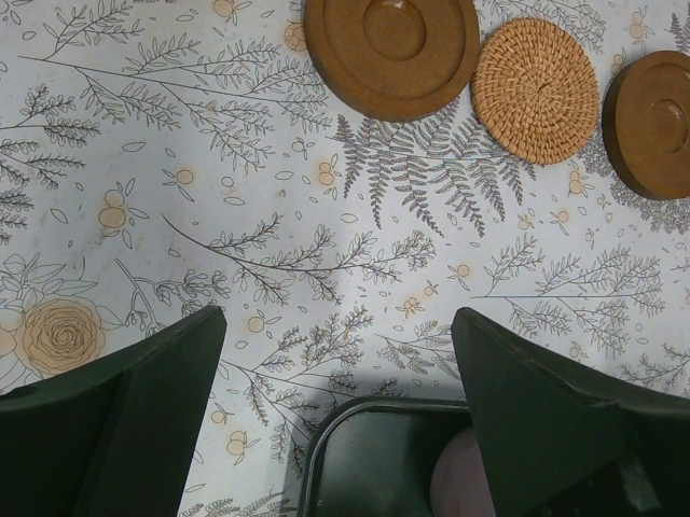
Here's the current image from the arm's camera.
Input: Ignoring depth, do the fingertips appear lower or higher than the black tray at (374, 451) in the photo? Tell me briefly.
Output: The fingertips are higher in the photo.
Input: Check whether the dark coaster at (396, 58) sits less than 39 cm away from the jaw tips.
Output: yes
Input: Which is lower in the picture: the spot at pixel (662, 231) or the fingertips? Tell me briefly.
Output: The fingertips are lower in the picture.
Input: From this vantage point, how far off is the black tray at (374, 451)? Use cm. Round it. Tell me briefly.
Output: 25 cm.
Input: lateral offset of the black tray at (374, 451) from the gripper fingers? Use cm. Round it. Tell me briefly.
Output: About 2 cm right, I think.
